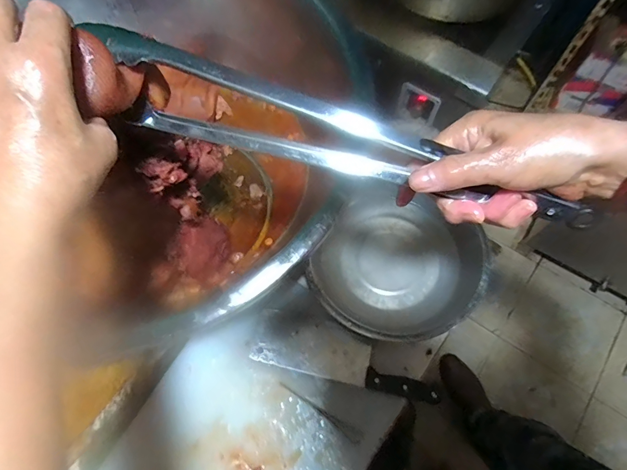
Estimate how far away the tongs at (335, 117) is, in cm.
29.0
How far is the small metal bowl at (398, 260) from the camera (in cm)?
62.8
